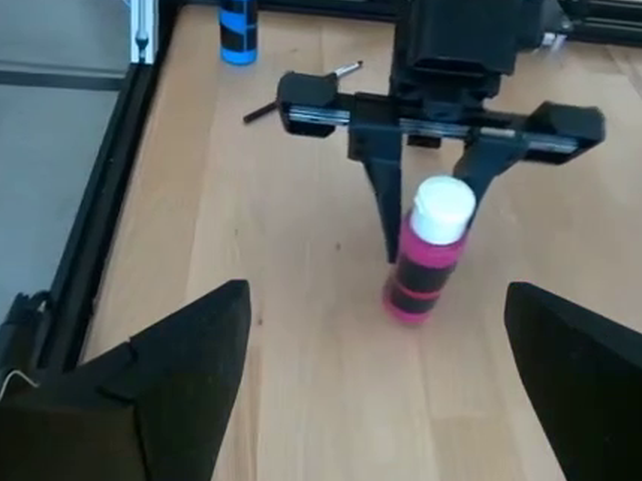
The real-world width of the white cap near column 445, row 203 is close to 2.6 centimetres.
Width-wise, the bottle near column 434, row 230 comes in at 3.0 centimetres.
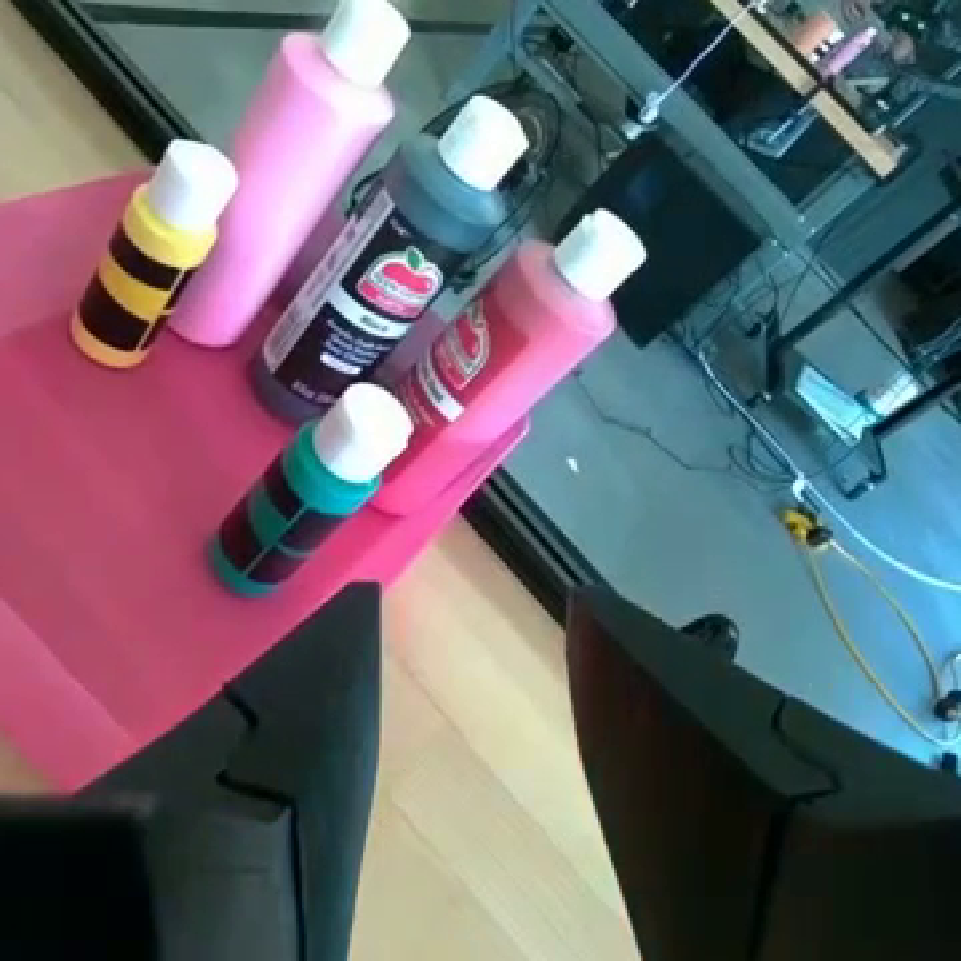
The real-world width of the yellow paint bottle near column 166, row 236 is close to 3.1 centimetres.
